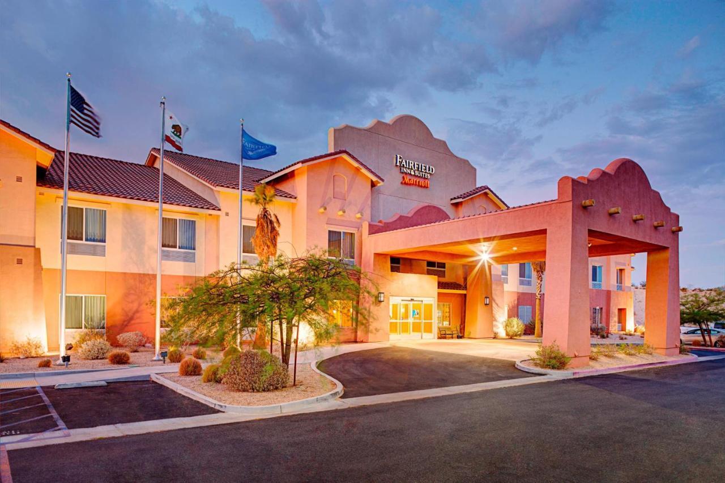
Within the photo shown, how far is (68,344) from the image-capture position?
741 inches

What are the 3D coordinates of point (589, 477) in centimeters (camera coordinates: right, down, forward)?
(331, 342, 697)

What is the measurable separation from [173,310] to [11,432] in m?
6.36

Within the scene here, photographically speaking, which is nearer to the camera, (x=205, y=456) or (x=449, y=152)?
(x=205, y=456)

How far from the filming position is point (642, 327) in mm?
43906

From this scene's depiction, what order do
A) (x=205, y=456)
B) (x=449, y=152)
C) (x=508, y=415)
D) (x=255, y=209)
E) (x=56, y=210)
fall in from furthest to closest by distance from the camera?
(x=449, y=152) > (x=255, y=209) > (x=56, y=210) > (x=508, y=415) > (x=205, y=456)

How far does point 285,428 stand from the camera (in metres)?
9.45

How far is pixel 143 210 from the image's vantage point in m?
22.7

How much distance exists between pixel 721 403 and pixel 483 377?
6.32 meters

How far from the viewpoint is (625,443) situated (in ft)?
28.4

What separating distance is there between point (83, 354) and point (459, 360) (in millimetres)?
14564

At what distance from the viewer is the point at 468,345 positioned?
25.8m

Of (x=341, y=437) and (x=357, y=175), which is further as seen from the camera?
(x=357, y=175)

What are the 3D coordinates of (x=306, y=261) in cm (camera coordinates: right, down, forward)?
(-154, 56, 1324)

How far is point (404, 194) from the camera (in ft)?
105

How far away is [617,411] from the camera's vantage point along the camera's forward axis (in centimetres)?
1131

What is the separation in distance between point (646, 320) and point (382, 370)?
50.5 ft

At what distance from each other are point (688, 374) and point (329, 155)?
19.0 m

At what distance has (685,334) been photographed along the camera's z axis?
3912 centimetres

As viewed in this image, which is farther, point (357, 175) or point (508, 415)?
point (357, 175)

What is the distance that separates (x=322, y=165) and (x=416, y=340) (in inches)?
461

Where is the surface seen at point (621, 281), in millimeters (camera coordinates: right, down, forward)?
(24626, 3776, 45688)

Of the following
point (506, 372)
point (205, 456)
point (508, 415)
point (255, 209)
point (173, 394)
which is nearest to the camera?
point (205, 456)
